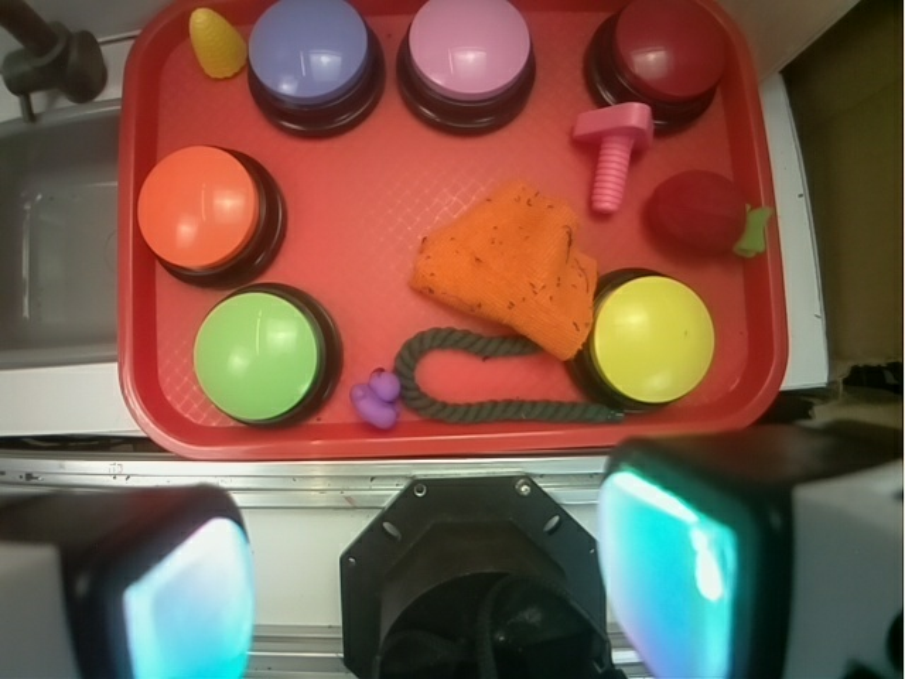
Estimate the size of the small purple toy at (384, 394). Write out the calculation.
Actual span ~ 2.8 cm
Edges: (362, 417), (397, 381)
Apparent span = sqrt((397 - 362)**2 + (417 - 381)**2) = 50 px
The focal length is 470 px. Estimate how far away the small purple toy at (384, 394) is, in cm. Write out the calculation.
Distance from the camera = focal length * actual span / apparent span = 470 * 2.8 / 50 = 26.3 cm
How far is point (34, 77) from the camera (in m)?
0.271
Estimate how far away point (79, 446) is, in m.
0.283
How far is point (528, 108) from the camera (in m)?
0.292
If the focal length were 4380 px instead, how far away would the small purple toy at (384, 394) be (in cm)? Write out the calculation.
Distance from the camera = focal length * actual span / apparent span = 4380 * 2.8 / 50 = 245.3 cm
